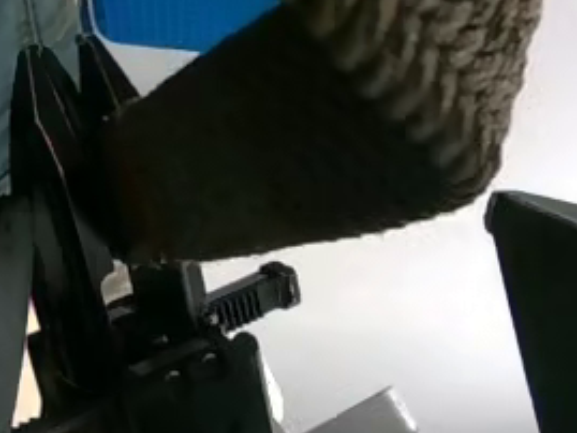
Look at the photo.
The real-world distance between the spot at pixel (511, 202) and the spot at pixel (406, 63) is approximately 2 cm.
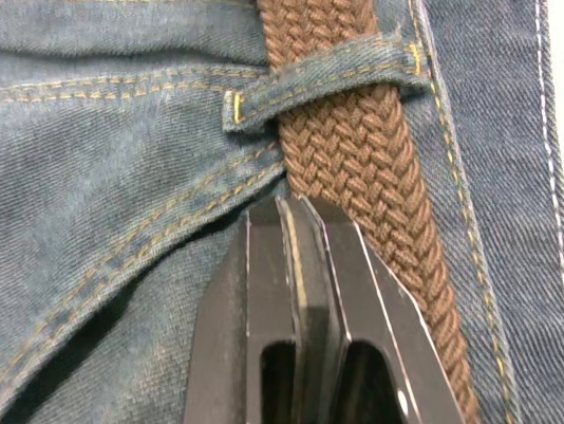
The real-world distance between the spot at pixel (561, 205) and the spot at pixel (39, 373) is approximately 12 cm.
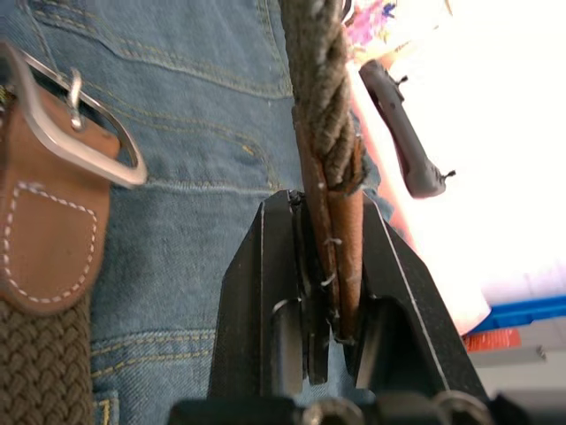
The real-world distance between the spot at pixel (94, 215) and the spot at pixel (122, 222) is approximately 2 cm.
